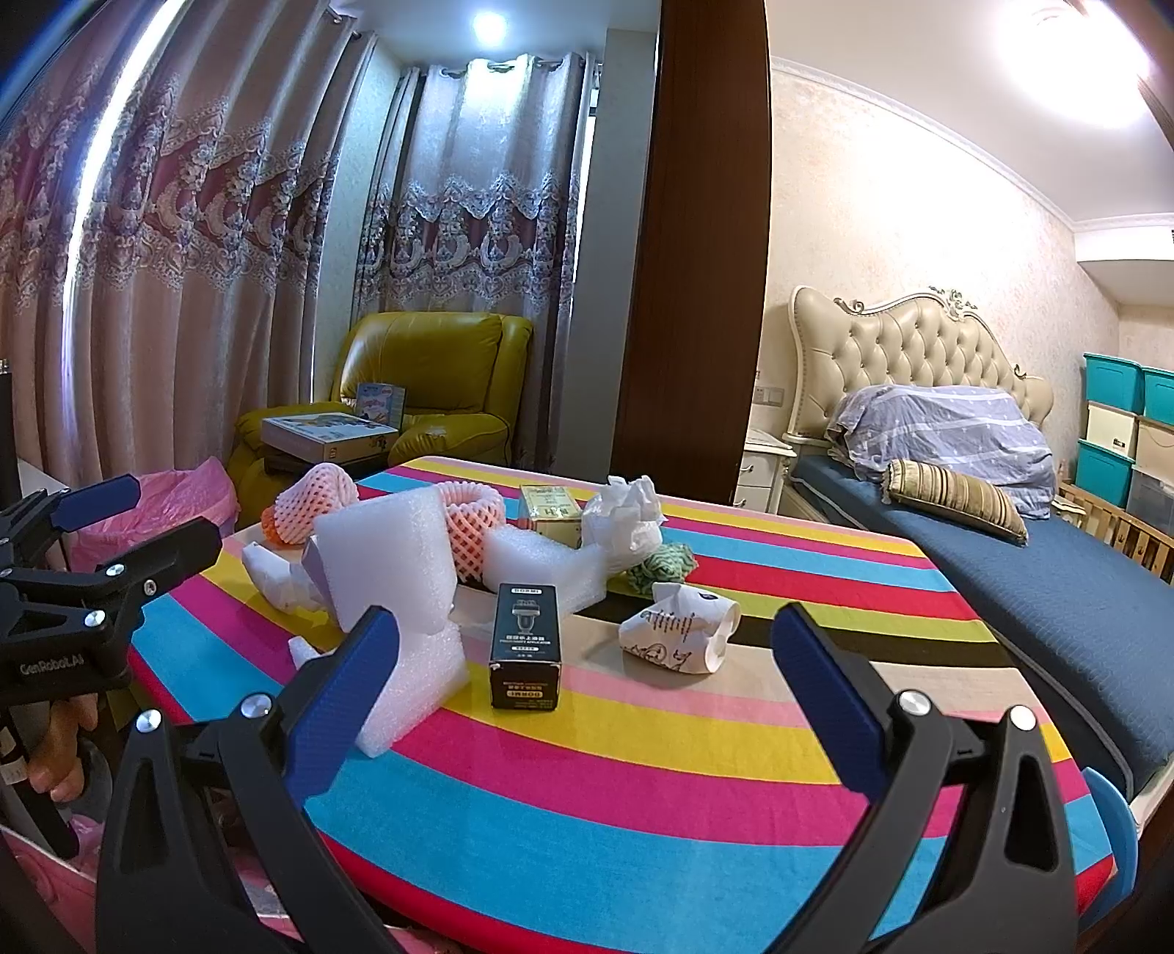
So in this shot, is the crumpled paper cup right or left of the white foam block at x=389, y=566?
right
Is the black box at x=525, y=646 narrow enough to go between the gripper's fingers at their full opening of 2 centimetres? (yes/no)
No
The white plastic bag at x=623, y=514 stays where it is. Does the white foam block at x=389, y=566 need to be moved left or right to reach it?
right
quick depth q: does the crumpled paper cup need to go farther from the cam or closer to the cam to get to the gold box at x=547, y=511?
farther
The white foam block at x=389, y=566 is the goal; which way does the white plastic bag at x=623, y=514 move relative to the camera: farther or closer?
closer
